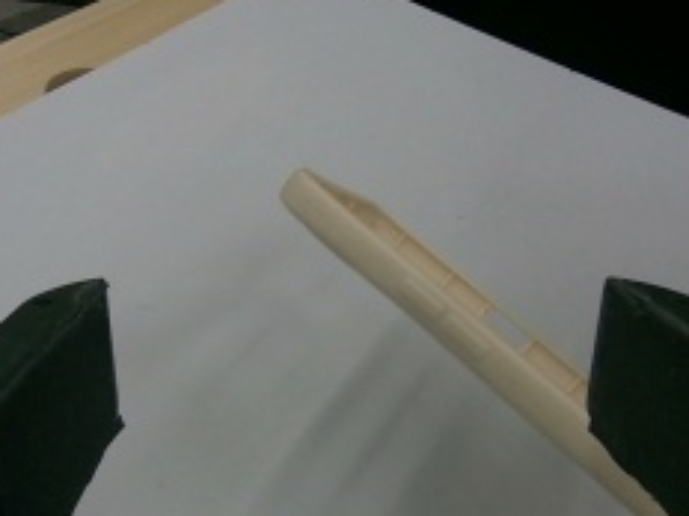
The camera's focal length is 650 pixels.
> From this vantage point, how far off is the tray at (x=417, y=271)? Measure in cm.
16.8 cm
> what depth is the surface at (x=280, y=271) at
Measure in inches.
13.0 in
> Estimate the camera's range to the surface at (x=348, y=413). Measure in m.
0.282 m
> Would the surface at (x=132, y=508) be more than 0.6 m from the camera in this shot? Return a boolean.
false
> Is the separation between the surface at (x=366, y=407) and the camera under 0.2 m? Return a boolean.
false
